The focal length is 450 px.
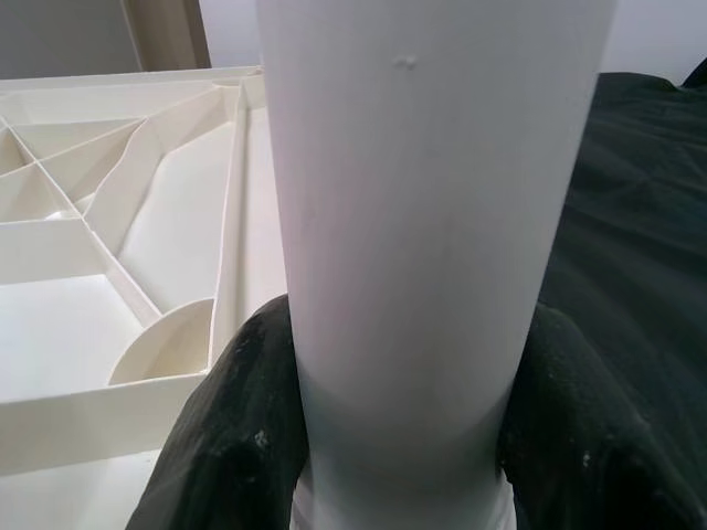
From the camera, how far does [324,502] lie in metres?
0.077

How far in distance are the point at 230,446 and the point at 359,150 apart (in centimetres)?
3.9

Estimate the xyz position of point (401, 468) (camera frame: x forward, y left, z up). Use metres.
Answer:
(0.066, -0.007, -0.031)

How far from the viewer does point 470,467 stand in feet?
0.224

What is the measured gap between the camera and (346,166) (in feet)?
0.168

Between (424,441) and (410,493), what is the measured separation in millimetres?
12

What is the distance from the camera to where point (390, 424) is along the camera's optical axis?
0.061m

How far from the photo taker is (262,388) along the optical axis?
61 mm

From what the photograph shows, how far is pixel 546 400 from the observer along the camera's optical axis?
6.0 centimetres

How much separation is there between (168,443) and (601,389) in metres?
0.058

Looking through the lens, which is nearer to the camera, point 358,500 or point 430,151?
point 430,151

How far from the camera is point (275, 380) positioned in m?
0.063

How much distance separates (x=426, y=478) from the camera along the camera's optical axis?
0.221ft

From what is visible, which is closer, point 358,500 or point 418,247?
point 418,247

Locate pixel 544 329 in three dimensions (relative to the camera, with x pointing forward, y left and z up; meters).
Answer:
(0.065, -0.028, -0.010)

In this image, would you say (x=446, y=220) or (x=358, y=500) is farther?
(x=358, y=500)

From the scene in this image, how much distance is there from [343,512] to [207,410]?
0.108 feet

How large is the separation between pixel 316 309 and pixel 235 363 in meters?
0.016

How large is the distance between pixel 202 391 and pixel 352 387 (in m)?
0.022

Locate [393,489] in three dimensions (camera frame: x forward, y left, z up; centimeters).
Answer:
(6.9, -0.6, -3.5)

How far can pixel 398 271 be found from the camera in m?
0.052
